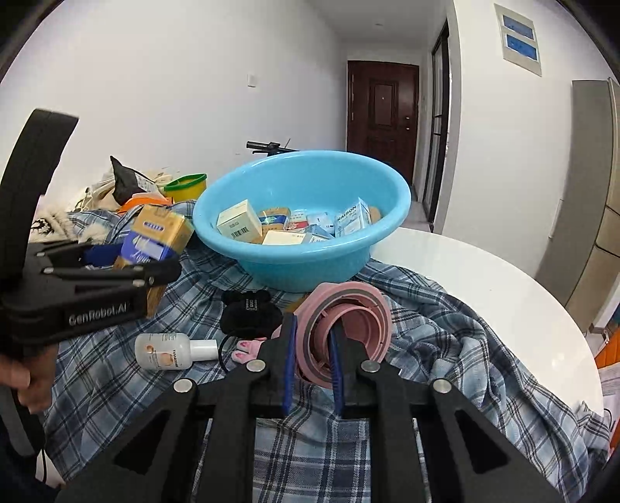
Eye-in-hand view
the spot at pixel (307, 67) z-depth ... 172.2 cm
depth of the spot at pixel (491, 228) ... 128.7 cm
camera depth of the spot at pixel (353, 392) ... 6.6 cm
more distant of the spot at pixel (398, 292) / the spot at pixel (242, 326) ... the spot at pixel (398, 292)
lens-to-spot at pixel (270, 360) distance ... 8.1 cm
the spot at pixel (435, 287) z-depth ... 31.7 cm
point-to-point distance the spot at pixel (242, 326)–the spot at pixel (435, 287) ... 27.1 cm
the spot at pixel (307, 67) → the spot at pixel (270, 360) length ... 248.4 cm
